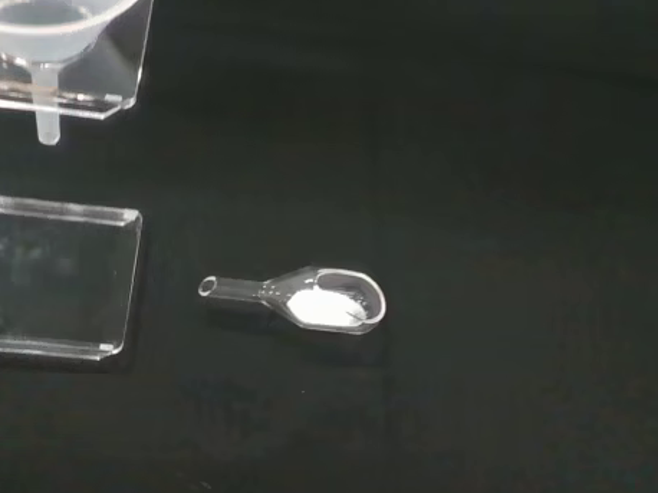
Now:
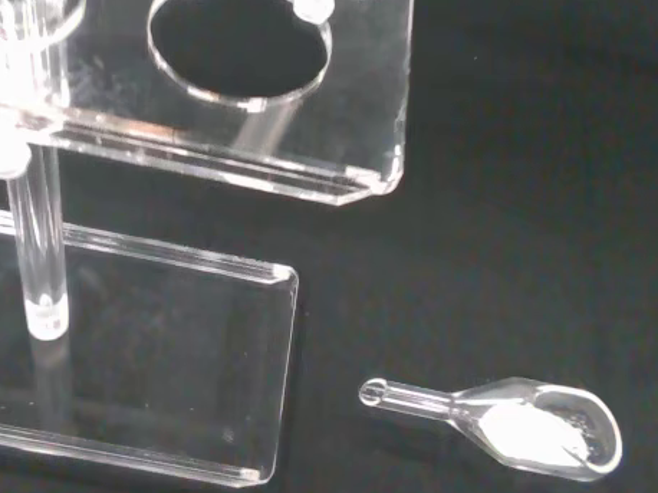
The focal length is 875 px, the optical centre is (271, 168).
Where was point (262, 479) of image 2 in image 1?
[115, 349]
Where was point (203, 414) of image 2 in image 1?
[71, 313]
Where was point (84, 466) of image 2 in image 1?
out of view
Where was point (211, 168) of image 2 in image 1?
[23, 102]
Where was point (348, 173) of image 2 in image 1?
[106, 98]
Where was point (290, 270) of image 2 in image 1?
[136, 213]
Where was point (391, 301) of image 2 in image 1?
[212, 229]
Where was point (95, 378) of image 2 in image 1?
out of view
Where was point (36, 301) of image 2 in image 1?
out of view
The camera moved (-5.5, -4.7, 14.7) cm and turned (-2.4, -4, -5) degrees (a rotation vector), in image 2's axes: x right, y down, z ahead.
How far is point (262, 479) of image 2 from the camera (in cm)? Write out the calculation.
Same point in image 1: (115, 349)
Lens distortion: small
With the camera's turn undone = (115, 349) rotated by (2.4, 4, 5) degrees = (165, 298)
Shift in y = 298 − 479 = -181 px
Pixels from centre = 298 − 168 = 130 px
Depth = (focal length × move down − pixels from centre × move ahead) / shift = (875 × (-4.7) − 130 × 14.7) / (-181) = (-4112.5 − 1911) / (-181) = -6023.5 / (-181) = 33.3 cm
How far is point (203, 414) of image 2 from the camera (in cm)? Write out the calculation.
Same point in image 1: (71, 313)
Lens distortion: small
With the camera's turn undone = (71, 313) rotated by (2.4, 4, 5) degrees = (125, 259)
Shift in y = 259 − 414 = -155 px
Pixels from centre = 259 − 168 = 91 px
Depth = (focal length × move down − pixels from centre × move ahead) / shift = (875 × (-4.7) − 91 × 14.7) / (-155) = (-4112.5 − 1337.7) / (-155) = -5450.2 / (-155) = 35.2 cm
